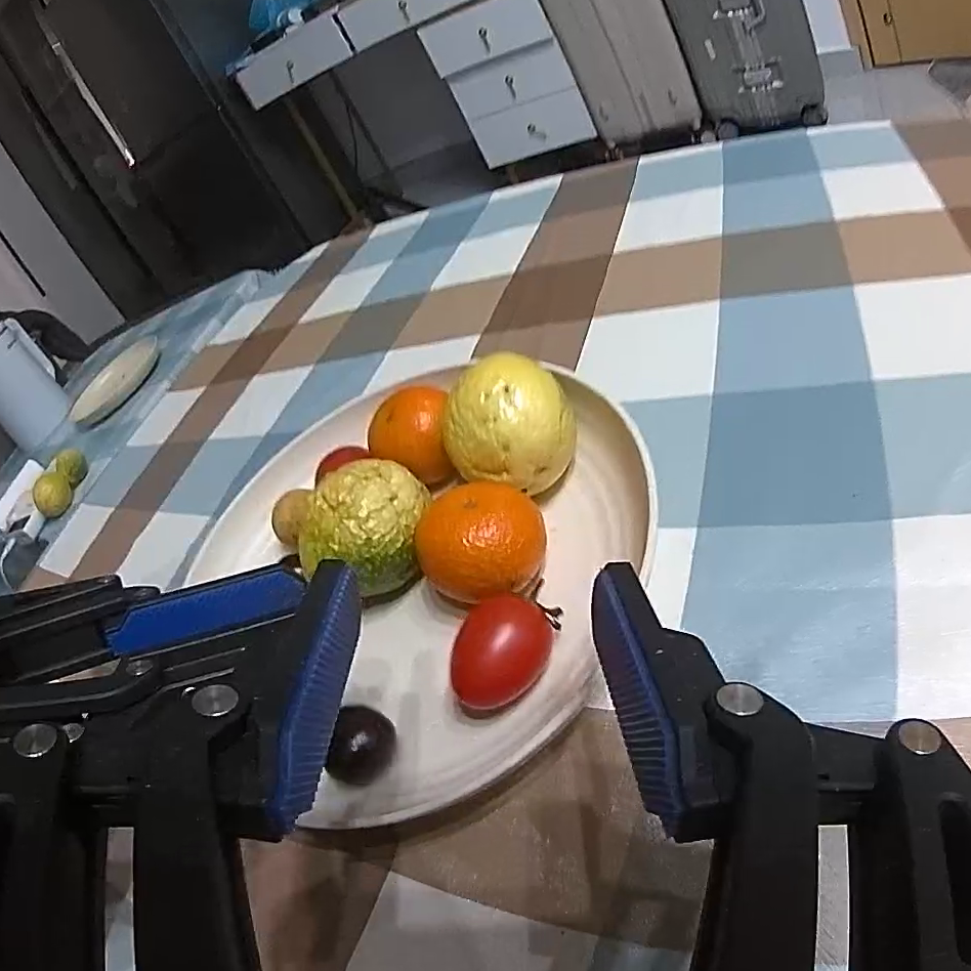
- The red tomato located at column 499, row 651 width in cm? Answer in JSON.
- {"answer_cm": 2.6}
- Checking: how far is the white jug located at column 9, row 385 from my camera right now in cm? Answer in JSON.
- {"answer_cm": 92.8}
- If you stretched a string from the white jug located at column 9, row 385 straight to the red tomato located at column 499, row 651, how long would it be in cm? Answer in JSON.
- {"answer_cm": 116.6}
